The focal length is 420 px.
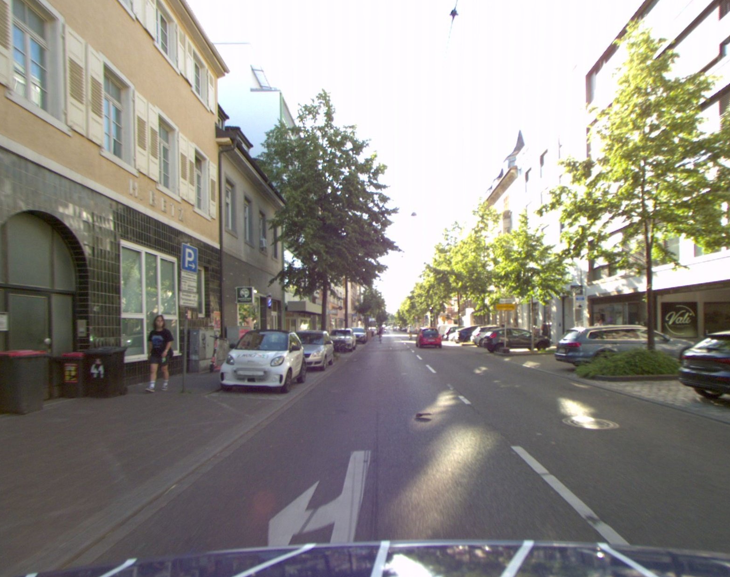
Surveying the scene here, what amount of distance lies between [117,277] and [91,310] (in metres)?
1.22

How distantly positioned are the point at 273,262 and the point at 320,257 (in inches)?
258

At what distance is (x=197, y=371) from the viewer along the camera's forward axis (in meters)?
13.8

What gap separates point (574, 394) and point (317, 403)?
6.31m

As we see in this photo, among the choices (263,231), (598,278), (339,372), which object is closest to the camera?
(339,372)

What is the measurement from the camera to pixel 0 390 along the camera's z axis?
710 centimetres

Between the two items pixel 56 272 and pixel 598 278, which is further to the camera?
pixel 598 278

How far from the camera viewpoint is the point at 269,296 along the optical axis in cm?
2325

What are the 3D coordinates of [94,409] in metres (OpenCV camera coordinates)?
(-5.29, 2.39, 8.41)

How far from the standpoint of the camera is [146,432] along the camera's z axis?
266 inches

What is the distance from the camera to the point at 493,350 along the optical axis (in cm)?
2528

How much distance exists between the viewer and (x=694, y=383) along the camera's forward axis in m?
7.43

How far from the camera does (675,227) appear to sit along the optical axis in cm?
1182

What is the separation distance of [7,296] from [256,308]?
43.3 ft

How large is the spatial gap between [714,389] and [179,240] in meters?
14.1

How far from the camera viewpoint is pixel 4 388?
707 centimetres

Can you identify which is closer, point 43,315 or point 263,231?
point 43,315

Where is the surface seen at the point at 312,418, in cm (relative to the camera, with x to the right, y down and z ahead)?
(-98, 251, 797)

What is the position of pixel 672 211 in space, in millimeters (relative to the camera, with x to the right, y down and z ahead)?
(8565, -2116, 11601)

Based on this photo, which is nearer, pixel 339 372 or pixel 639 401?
pixel 639 401

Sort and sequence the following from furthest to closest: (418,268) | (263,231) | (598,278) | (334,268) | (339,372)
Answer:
(418,268) > (598,278) > (263,231) > (334,268) > (339,372)

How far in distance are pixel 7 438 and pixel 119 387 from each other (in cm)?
286

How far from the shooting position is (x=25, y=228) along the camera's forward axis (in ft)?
27.4
